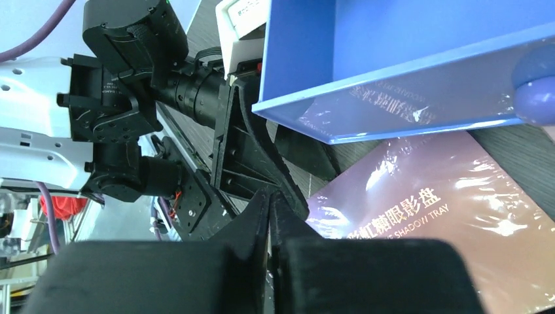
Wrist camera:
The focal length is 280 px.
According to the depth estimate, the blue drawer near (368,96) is 12 cm from the camera.
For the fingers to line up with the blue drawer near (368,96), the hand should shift 4 cm to the right.
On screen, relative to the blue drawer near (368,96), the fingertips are lower.
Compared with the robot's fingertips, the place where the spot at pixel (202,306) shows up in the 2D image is lower.
